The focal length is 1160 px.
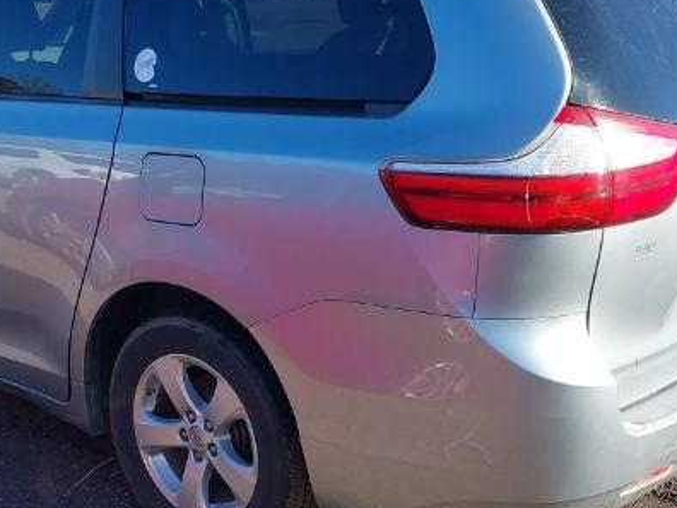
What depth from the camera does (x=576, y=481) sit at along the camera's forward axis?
276cm

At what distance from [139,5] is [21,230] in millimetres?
789

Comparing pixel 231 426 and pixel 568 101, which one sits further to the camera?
pixel 231 426

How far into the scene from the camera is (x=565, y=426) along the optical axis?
106 inches

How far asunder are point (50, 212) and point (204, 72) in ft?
2.21

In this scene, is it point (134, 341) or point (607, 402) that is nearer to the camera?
point (607, 402)

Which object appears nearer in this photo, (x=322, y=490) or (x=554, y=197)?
(x=554, y=197)

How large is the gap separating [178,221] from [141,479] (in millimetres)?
887

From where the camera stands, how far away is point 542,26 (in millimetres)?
2713

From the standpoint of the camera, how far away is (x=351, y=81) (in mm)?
2915

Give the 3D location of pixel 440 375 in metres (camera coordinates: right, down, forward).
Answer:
(0.24, 0.28, 2.73)

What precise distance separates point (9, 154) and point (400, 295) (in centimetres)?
153

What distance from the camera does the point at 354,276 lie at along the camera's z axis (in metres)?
2.79

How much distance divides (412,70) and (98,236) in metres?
1.09

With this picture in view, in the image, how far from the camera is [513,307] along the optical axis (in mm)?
2646

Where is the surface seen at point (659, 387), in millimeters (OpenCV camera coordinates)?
(786, 332, 2941)

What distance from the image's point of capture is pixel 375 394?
2.84 meters

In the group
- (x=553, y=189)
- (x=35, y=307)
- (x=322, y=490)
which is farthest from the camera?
(x=35, y=307)

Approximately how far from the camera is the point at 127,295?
3403 mm

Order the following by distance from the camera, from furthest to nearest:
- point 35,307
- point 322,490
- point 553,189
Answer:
1. point 35,307
2. point 322,490
3. point 553,189

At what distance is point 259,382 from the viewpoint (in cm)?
308

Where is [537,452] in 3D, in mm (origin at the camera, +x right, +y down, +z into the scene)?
(456, 458, 2705)

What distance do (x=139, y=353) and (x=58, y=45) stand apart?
1019 millimetres
